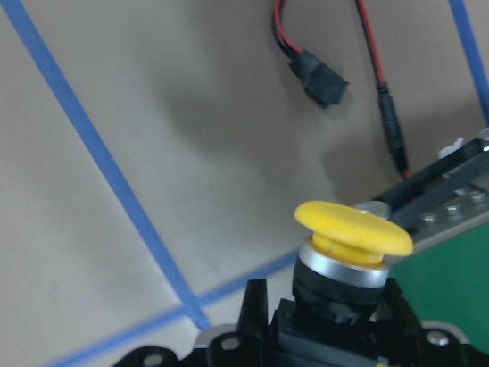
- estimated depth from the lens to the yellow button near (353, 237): 13 cm.
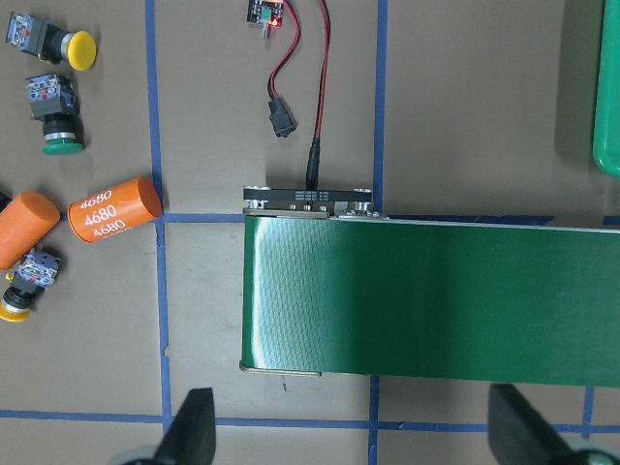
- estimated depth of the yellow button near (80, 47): 45 cm.
